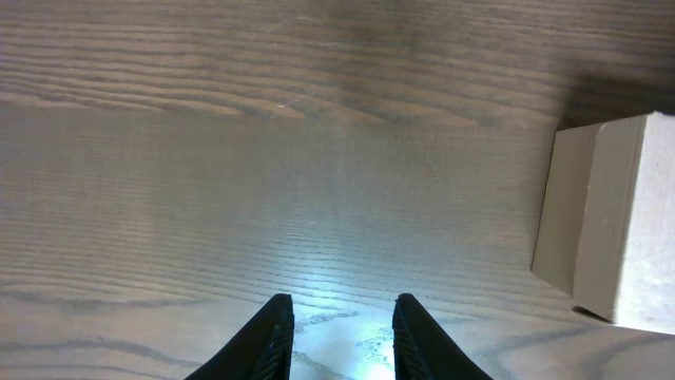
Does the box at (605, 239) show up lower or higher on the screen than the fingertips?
higher
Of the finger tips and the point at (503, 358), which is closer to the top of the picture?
the finger tips
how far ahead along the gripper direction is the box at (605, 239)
12.2 cm
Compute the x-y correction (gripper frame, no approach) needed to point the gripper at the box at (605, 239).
18.1 cm right, then 5.9 cm down
